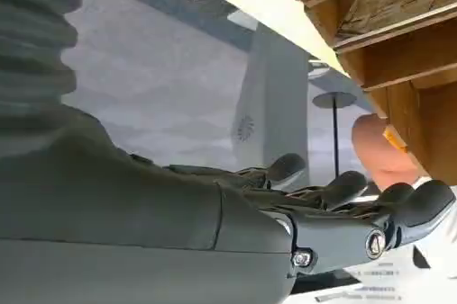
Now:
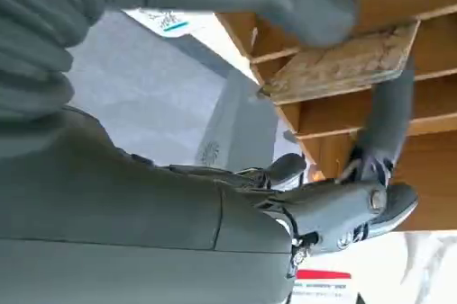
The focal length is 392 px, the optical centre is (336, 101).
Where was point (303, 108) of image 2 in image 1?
[369, 54]
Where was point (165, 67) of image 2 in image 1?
[187, 50]
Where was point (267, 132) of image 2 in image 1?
[298, 101]
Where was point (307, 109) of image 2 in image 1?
[371, 56]
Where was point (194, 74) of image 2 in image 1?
[216, 52]
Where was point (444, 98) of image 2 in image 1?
out of view
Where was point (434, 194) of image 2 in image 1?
out of view
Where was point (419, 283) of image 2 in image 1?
out of view
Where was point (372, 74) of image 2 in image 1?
out of view
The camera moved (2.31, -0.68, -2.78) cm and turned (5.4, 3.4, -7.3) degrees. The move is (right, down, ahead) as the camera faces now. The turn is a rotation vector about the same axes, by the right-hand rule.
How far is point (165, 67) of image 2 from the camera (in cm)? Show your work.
Match in image 1: (187, 50)
Lens distortion: small
Corrected for the turn = (187, 50) rotated by (-5.4, -3.4, 7.3) degrees = (167, 66)
Disparity in x = 167 − 165 = 2 px, too small to triangulate
Estimated depth ≈ 187.1 cm
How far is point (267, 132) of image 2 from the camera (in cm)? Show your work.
Match in image 1: (298, 101)
Lens distortion: small
Corrected for the turn = (298, 101) rotated by (-5.4, -3.4, 7.3) degrees = (272, 132)
Disparity in x = 272 − 267 = 5 px, too small to triangulate
Estimated depth ≈ 145.1 cm
